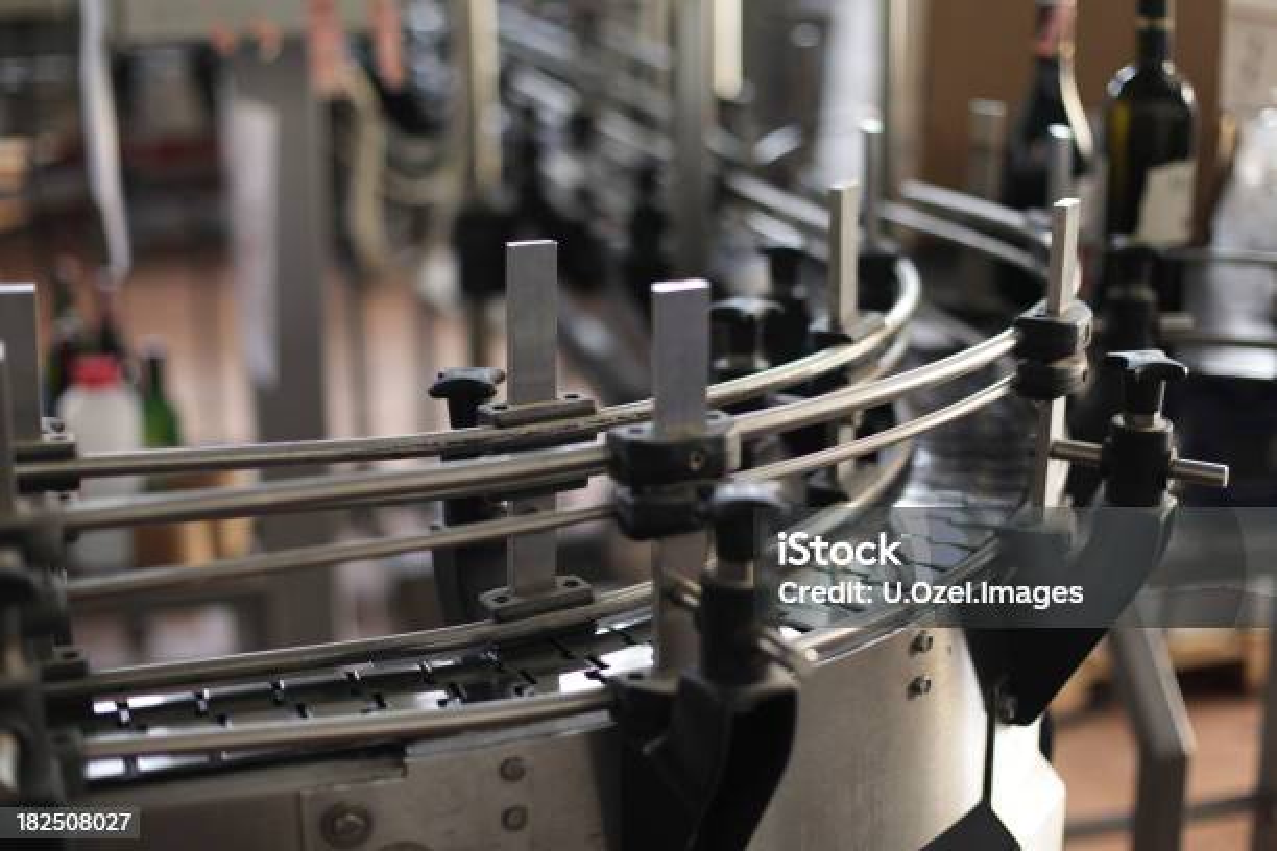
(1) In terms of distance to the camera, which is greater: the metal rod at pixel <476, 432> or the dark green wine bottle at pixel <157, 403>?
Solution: dark green wine bottle
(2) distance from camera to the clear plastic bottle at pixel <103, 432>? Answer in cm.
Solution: 311
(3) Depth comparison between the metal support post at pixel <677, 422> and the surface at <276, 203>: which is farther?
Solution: surface at <276, 203>
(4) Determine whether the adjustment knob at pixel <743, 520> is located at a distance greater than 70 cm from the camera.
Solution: yes
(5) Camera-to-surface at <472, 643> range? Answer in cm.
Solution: 173
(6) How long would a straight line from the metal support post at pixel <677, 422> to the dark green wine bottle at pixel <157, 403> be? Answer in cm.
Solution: 205
